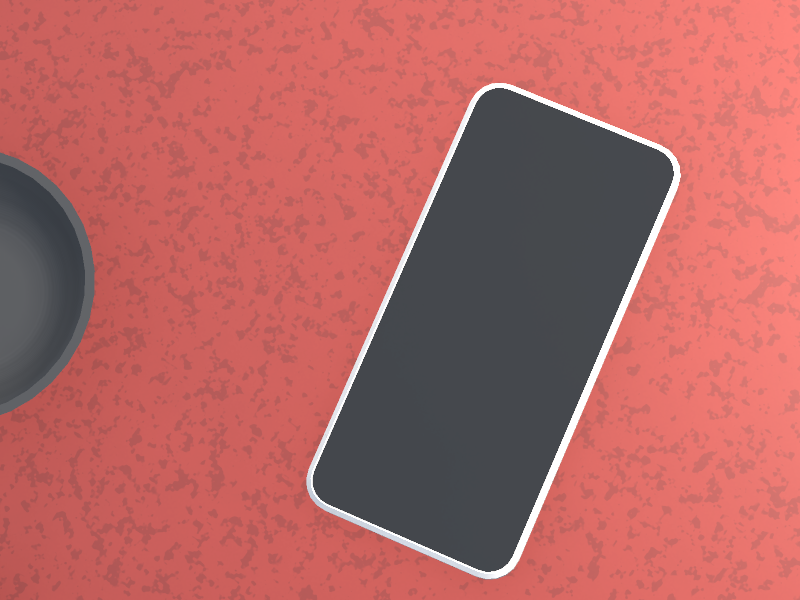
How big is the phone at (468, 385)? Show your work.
Actual size ≈ 14.4 cm
Edge pixels: (401, 543), (585, 115)
Apparent size = √((585 − 401)² + (543 − 115)²) = 466 px
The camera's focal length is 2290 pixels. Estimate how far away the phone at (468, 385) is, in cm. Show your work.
Depth = focal length × actual size ÷ apparent size = 2290 × 14.4 ÷ 466 = 70.8 cm
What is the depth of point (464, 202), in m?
0.707
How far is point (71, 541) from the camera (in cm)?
70.8
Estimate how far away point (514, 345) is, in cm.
69.9
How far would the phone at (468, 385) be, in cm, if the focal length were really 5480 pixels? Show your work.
Depth = focal length × actual size ÷ apparent size = 5480 × 14.4 ÷ 466 = 169.3 cm
